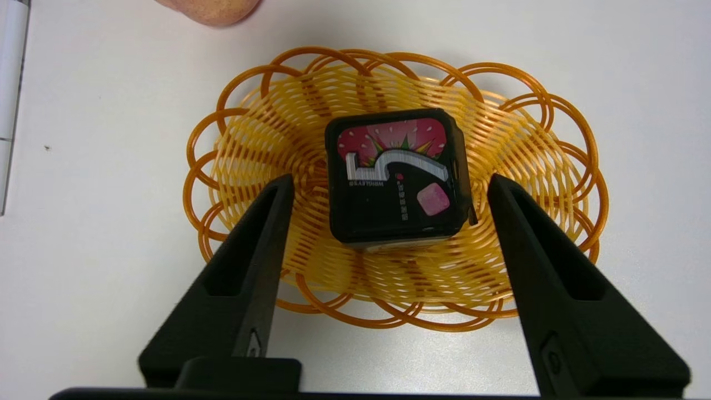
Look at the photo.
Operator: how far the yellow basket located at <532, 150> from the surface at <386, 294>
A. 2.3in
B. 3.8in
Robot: B.
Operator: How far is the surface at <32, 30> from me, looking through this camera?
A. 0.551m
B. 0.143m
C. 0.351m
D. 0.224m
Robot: D.
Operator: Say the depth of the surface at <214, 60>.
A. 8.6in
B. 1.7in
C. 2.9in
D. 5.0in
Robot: A.
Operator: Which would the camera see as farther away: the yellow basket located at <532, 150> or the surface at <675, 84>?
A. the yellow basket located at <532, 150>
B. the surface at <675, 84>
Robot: B.
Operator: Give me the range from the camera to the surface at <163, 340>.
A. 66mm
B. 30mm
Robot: A.
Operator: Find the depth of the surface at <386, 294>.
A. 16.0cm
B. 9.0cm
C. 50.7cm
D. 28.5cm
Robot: A.
